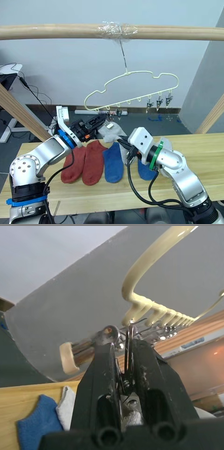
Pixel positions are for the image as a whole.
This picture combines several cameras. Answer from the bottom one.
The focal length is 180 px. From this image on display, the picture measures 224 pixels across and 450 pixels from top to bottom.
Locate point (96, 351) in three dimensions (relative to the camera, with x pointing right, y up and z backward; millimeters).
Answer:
(-7, -6, -91)

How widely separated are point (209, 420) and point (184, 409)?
1.1cm

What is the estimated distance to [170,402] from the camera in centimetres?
6.0

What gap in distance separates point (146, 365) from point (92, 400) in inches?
0.98

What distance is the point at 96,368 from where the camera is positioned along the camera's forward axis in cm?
7.7

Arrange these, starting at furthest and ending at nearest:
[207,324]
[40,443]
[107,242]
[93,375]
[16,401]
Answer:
1. [107,242]
2. [207,324]
3. [16,401]
4. [93,375]
5. [40,443]

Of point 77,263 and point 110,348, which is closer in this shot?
point 110,348

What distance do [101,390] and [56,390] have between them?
0.321 meters

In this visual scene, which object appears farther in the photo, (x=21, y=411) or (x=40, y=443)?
(x=21, y=411)

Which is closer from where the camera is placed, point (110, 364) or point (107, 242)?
point (110, 364)

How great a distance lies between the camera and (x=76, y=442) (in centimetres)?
5.1

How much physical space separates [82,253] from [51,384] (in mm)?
834

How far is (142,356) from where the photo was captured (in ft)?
0.259

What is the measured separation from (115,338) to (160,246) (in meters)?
0.057

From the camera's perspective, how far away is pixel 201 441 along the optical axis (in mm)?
45

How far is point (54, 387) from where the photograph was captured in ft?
1.170

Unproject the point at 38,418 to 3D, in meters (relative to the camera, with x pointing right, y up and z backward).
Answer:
(-0.116, -0.127, -0.289)

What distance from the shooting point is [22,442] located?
25.3 centimetres

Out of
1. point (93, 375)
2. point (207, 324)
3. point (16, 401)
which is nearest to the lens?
point (93, 375)

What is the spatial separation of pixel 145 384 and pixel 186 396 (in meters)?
0.015

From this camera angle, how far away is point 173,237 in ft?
0.224

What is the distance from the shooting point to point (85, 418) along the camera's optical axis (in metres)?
0.061

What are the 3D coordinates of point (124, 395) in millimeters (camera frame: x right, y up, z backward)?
(7, -29, -92)
